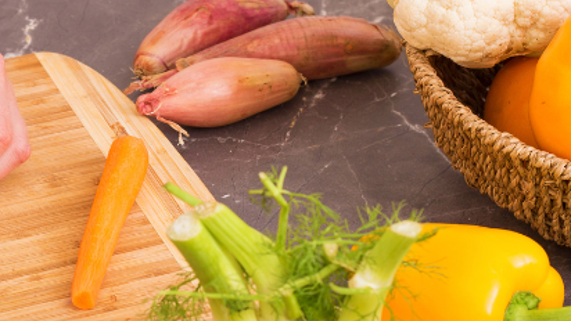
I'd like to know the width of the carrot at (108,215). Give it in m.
0.020 m
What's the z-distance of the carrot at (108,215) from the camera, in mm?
1021 mm
